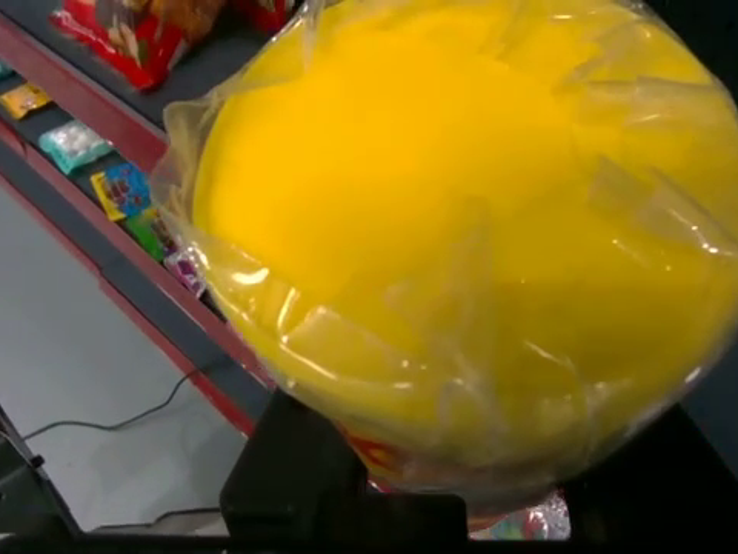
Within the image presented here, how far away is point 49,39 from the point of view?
0.52 metres

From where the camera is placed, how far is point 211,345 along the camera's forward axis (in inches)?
48.05

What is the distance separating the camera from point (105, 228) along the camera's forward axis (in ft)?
3.16

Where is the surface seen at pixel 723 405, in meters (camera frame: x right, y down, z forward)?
(0.193, 0.070, 0.260)

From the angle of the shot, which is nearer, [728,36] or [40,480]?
[728,36]

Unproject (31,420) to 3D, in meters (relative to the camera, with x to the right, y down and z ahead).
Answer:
(-0.794, 0.341, 1.271)

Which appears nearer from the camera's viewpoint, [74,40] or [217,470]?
[74,40]

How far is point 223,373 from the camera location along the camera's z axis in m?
1.18

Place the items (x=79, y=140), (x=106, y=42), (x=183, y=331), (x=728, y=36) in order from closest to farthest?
1. (x=728, y=36)
2. (x=106, y=42)
3. (x=79, y=140)
4. (x=183, y=331)

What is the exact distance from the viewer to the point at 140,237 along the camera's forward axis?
0.90 m

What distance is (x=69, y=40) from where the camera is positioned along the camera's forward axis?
0.51 m

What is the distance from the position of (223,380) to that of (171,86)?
83.2 centimetres

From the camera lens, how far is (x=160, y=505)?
115.6 centimetres

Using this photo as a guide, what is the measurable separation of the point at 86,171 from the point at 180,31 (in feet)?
2.12

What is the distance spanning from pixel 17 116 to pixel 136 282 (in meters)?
0.43

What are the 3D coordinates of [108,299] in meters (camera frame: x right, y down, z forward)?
(-0.687, 0.060, 1.409)

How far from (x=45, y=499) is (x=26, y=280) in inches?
45.89

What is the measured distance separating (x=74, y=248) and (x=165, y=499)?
0.73m

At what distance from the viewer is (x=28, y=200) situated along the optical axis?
153.5 cm

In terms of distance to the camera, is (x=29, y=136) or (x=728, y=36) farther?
(x=29, y=136)

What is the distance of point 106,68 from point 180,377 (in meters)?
0.94

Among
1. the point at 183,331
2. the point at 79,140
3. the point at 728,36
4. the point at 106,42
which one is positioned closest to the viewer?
the point at 728,36

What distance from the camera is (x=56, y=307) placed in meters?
1.42
